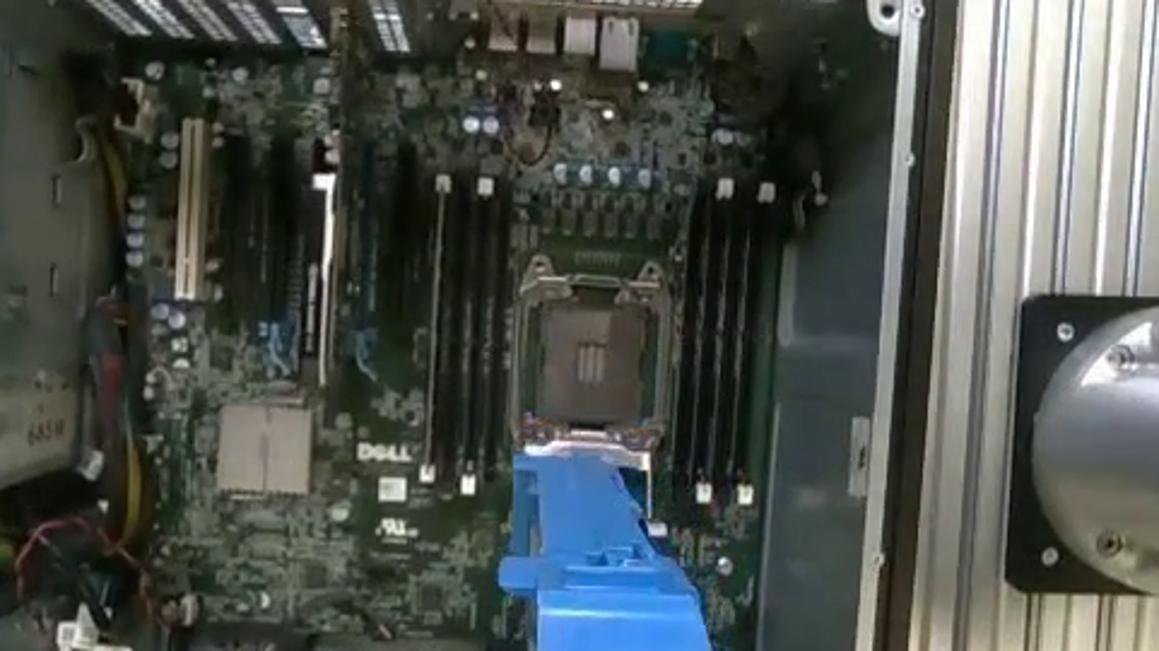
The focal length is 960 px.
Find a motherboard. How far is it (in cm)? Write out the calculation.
Position in the image: (408, 276)
Opposite edges: (147, 347), (768, 343)
Apparent size = √((768 − 147)² + (347 − 343)²) = 621 px
True size ≈ 30.9 cm
Distance from the camera = focal length × true size ÷ apparent size = 960 × 30.9 ÷ 621 = 47.8 cm
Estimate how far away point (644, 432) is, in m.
0.479
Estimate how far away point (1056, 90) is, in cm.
50.6
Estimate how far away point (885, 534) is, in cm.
34.1
